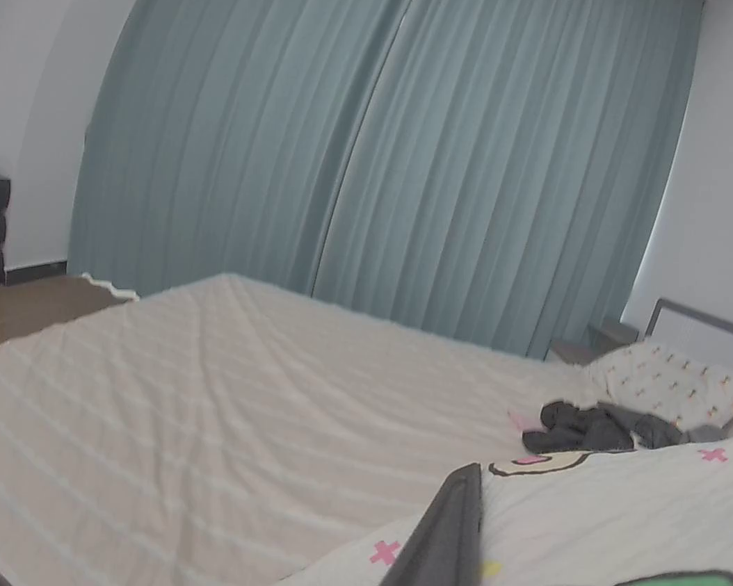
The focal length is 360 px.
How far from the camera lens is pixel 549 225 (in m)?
1.65

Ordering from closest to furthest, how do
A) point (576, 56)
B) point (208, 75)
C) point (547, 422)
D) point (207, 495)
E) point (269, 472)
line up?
point (207, 495), point (269, 472), point (547, 422), point (576, 56), point (208, 75)

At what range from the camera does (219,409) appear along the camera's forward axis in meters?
0.69

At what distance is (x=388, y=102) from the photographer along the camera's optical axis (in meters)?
1.65

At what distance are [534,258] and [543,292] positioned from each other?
7.59 inches

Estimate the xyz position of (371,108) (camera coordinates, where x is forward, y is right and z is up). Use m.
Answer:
(1.665, -0.015, 0.889)

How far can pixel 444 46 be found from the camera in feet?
5.11

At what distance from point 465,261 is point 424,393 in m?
0.94

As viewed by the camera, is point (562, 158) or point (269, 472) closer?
point (269, 472)

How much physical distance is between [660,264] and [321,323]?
5.460 ft

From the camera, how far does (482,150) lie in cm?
162.7

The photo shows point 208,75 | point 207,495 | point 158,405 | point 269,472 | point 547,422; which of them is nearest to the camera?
point 207,495

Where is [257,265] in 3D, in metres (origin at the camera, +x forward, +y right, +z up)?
(1.875, -0.555, 0.134)

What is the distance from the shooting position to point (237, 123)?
1.77 metres

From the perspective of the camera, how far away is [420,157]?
1675 millimetres

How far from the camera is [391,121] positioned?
5.453ft

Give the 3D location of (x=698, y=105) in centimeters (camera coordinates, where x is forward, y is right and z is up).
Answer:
(125.9, 173.8, 107.5)

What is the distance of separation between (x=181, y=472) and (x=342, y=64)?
1.78 m

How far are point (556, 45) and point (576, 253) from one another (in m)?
1.15

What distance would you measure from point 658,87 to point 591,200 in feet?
2.75

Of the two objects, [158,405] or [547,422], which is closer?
[158,405]

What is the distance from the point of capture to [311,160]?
1.74m
